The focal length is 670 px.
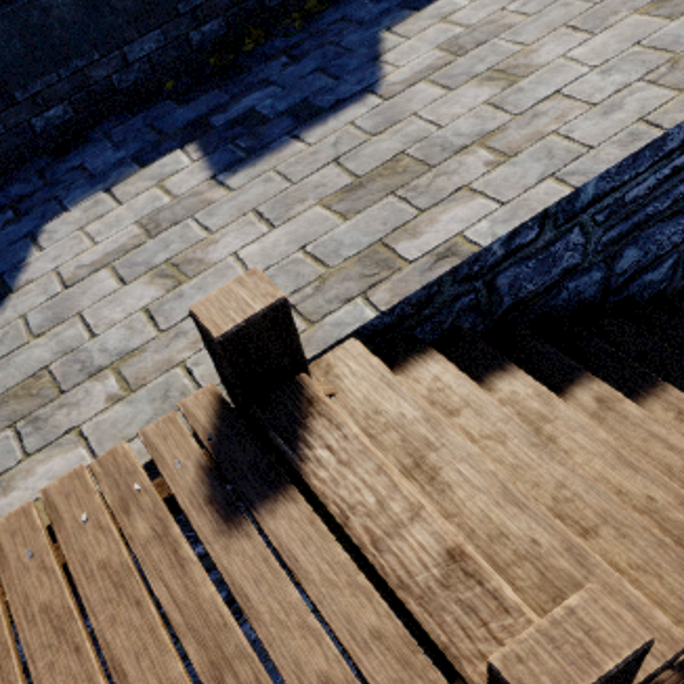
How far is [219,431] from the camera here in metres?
2.89

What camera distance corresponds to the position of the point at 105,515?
2.67 metres

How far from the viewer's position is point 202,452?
2.82 metres

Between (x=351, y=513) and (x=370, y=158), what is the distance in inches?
101

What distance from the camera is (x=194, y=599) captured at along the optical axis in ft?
7.78

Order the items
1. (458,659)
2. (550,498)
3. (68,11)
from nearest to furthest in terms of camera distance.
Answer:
(458,659), (550,498), (68,11)

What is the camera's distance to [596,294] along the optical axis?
459cm

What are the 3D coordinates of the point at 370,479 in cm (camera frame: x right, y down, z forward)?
(9, 53, 259)

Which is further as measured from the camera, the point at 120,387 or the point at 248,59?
the point at 248,59

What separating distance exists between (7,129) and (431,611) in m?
4.85

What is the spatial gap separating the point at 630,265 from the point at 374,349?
199 centimetres

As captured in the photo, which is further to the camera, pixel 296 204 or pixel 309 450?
pixel 296 204

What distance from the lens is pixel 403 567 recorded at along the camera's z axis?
2339mm

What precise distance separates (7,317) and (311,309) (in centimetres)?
196

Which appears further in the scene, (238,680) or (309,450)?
(309,450)

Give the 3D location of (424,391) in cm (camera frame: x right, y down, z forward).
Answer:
(37, 24, 331)

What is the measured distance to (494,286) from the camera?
3.87 meters

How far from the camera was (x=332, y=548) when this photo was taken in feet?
8.02

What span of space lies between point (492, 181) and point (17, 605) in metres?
3.22

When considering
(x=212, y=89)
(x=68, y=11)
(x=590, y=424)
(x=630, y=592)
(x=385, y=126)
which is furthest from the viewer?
(x=212, y=89)

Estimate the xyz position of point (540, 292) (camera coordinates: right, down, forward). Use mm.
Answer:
(1106, -274, 4185)

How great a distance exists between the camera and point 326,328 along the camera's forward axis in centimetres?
343

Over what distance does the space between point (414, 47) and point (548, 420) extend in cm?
318
